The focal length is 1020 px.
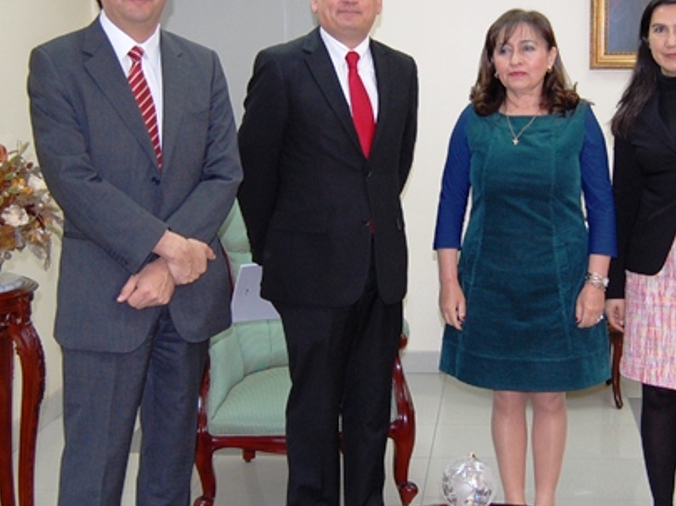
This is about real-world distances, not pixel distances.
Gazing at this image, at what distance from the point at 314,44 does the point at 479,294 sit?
0.78m

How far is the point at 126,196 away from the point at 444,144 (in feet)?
8.84

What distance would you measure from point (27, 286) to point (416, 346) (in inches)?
99.3

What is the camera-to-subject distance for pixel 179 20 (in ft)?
15.4

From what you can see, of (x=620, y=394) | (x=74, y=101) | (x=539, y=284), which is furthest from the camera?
(x=620, y=394)

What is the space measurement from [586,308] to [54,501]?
190 cm

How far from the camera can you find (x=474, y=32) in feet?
15.0

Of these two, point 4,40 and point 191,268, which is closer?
point 191,268

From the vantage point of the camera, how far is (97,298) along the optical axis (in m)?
2.26

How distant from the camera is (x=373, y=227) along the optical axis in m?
2.60

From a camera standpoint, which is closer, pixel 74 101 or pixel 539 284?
pixel 74 101

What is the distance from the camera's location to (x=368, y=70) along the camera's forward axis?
8.74 ft

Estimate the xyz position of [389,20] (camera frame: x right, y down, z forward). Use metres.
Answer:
(0.24, -1.06, 4.61)

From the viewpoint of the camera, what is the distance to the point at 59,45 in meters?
2.24

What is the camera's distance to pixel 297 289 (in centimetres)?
260

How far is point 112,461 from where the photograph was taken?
2337 millimetres

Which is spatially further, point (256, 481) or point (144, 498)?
point (256, 481)

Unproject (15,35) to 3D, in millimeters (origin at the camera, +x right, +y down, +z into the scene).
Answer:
(-1224, -826, 3942)

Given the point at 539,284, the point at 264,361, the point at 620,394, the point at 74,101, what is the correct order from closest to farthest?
the point at 74,101, the point at 539,284, the point at 264,361, the point at 620,394

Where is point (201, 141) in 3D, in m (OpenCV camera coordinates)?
(-0.31, -0.26, 2.35)

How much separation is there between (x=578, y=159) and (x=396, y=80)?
518mm

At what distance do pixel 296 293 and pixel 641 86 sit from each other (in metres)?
1.07

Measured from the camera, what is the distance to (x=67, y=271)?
229 cm
